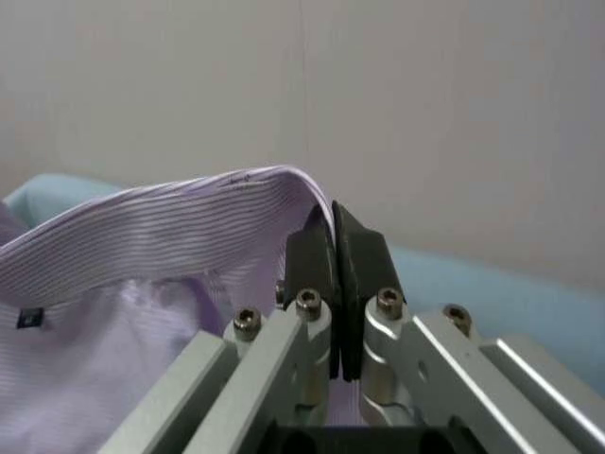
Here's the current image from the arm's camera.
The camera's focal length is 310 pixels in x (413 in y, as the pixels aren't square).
Give the depth of the spot at column 394, row 235 relative to the camera. Measure in centimetres. Just the number.
57.5

Figure out whether the spot at column 388, row 373 or the spot at column 247, row 235 is nearer the camera.
spot at column 388, row 373

Does the spot at column 122, row 178 lie farther from the camera than the spot at column 302, row 267? Yes or no?
Yes

In this picture, how far from the camera is the spot at column 388, row 361, in centimetres? Just the number.
8.8

how far away is the spot at column 388, row 377 from the camera in this shot
Measure in centimetres. Just the number.
9.0

